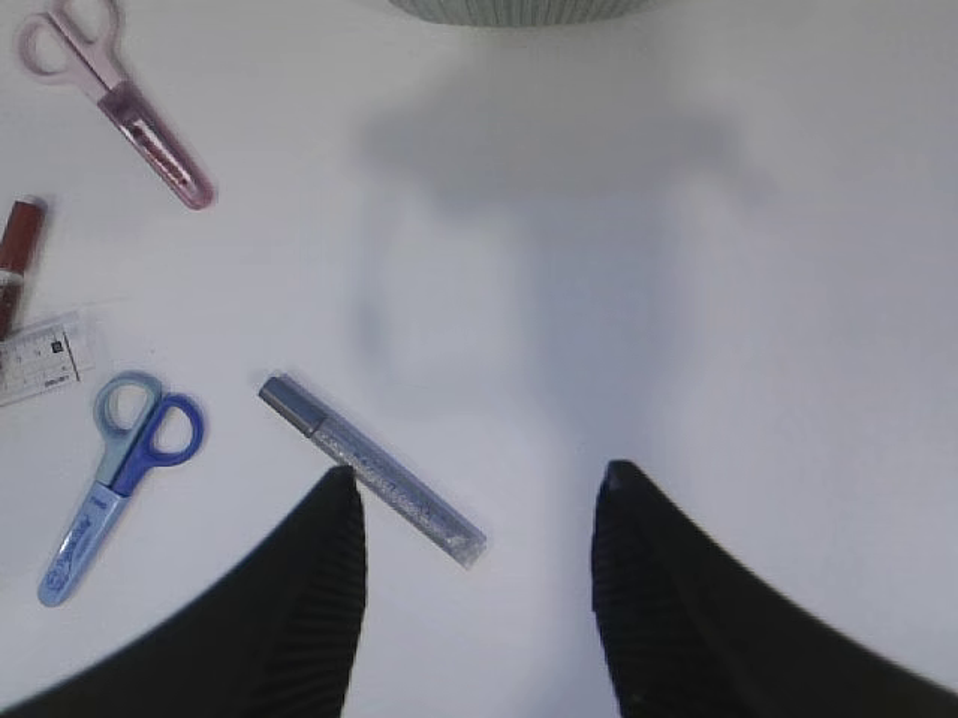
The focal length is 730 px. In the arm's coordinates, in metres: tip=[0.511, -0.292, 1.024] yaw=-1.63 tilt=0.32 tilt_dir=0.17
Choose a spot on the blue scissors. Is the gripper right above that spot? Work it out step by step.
Blue scissors: pixel (130, 455)
Spot straight below the gripper: (501, 330)
Gap right in the picture ≈ -0.179 m
Gap up in the picture ≈ -0.061 m
Picture right, in the arm's axes = (cos(yaw), sin(yaw)) = (cos(-1.63), sin(-1.63)) = (-0.059, -0.998)
Picture up, in the arm's axes = (-sin(yaw), cos(yaw)) = (0.998, -0.059)
Move = gap right · picture right + gap up · picture up = -0.179 · (-0.059, -0.998) + (-0.061) · (0.998, -0.059) = (-0.050, 0.182) m
New position = tip + move = (0.511, -0.292) + (-0.050, 0.182) = (0.461, -0.110) m
Distance to move = √((-0.050)² + 0.182²) = 0.189 m
Lined up (within 0.02 m)? 0.189 ≥ 0.02, so no
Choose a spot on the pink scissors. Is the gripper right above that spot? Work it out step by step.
Pink scissors: pixel (92, 68)
Spot straight below the gripper: (501, 330)
Gap right in the picture ≈ -0.197 m
Gap up in the picture ≈ 0.125 m
Picture right, in the arm's axes = (cos(yaw), sin(yaw)) = (cos(-1.63), sin(-1.63)) = (-0.059, -0.998)
Picture up, in the arm's axes = (-sin(yaw), cos(yaw)) = (0.998, -0.059)
Move = gap right · picture right + gap up · picture up = -0.197 · (-0.059, -0.998) + 0.125 · (0.998, -0.059) = (0.136, 0.189) m
New position = tip + move = (0.511, -0.292) + (0.136, 0.189) = (0.647, -0.103) m
Distance to move = √(0.136² + 0.189²) = 0.233 m
Lined up (within 0.02 m)? 0.233 ≥ 0.02, so no
